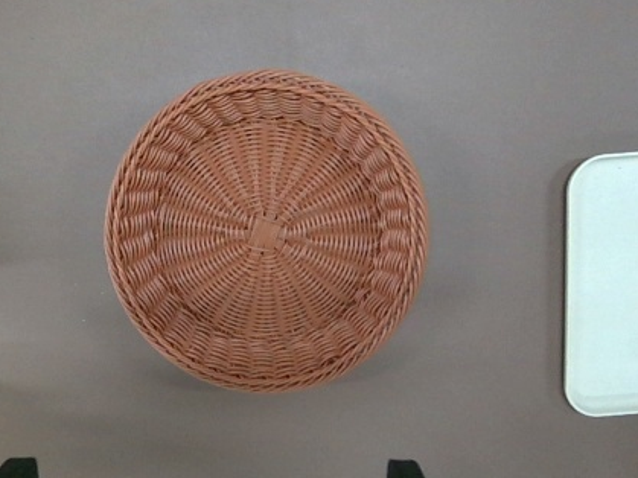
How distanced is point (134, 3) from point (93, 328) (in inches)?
12.62

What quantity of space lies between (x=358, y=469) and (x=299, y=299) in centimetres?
20.2

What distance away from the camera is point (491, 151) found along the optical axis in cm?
59.4

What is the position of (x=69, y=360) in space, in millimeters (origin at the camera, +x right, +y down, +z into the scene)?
(-262, 127, 590)

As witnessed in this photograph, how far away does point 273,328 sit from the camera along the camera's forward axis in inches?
23.09

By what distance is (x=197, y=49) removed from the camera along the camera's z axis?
564mm

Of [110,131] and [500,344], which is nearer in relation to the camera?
[110,131]

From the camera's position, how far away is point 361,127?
20.91 inches

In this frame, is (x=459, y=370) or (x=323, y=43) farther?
(x=459, y=370)

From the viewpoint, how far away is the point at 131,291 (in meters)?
0.54

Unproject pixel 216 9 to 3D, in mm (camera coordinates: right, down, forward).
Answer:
(-97, -214, 561)

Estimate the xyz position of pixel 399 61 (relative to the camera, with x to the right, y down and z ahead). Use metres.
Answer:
(0.074, -0.166, 0.578)

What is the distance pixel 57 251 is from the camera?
1.891ft

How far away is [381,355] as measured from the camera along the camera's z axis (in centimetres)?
61.1

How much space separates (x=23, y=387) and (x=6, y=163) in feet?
0.77

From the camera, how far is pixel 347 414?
2.023ft

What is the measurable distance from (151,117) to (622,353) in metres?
0.53

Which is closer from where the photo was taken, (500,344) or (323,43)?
(323,43)

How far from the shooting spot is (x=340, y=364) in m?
0.56

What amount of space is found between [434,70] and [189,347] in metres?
0.35

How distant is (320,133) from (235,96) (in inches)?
3.47
